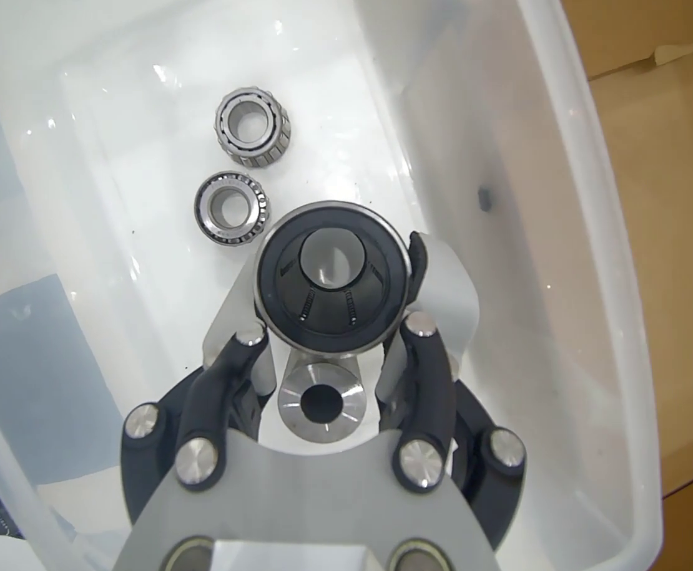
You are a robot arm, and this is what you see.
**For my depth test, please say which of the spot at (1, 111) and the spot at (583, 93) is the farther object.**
the spot at (1, 111)

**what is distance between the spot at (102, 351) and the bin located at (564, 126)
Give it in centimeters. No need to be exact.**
24 centimeters

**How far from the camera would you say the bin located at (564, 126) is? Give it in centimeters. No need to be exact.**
7 centimeters

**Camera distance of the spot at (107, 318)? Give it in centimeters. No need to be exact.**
17 centimeters

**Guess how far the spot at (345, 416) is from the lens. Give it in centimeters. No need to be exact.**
13 centimeters

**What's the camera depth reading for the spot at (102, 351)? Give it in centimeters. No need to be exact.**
17 centimeters

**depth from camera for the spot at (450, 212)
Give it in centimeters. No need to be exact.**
14 centimeters

